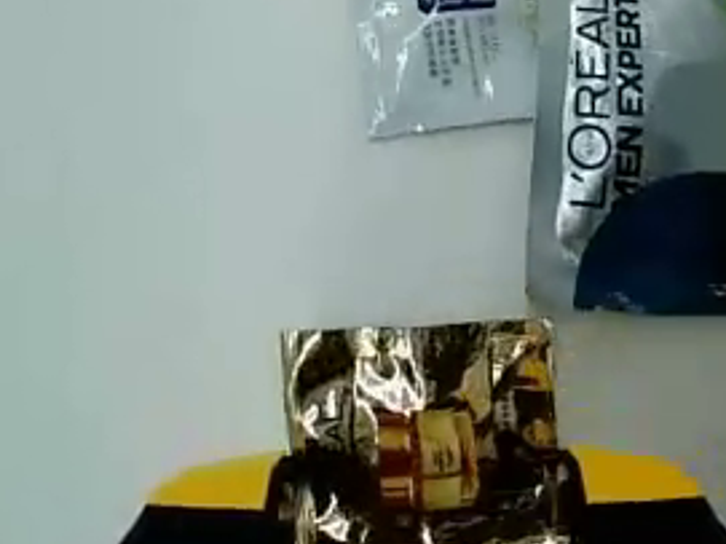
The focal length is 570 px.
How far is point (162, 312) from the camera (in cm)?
13.9
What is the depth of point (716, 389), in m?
0.131
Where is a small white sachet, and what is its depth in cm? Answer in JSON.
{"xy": [446, 33], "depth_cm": 15.2}
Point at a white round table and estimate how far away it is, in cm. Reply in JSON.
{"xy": [76, 92], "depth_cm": 15.3}
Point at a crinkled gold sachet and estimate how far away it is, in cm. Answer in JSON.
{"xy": [424, 467], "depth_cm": 11.4}
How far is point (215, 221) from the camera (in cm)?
14.4
